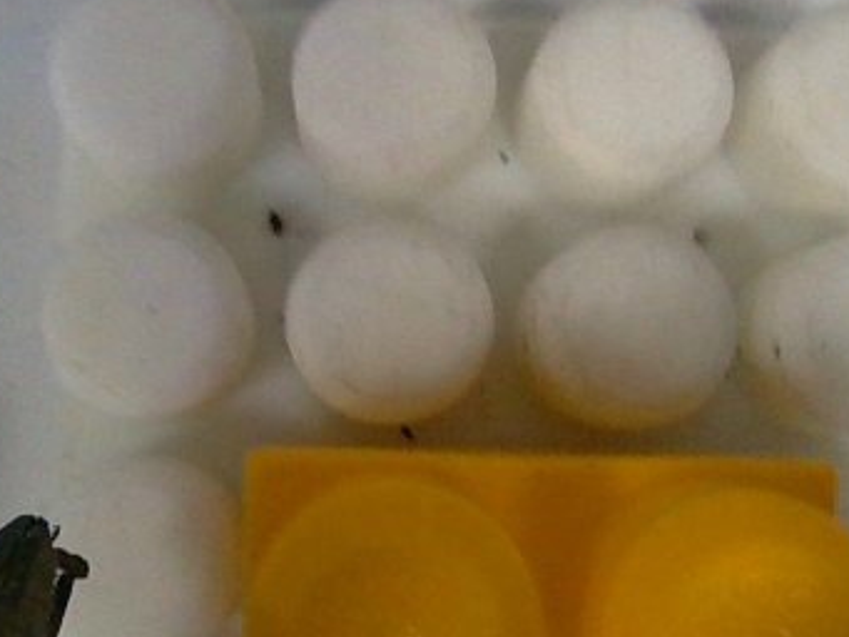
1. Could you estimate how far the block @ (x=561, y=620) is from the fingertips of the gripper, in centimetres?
1.2 cm
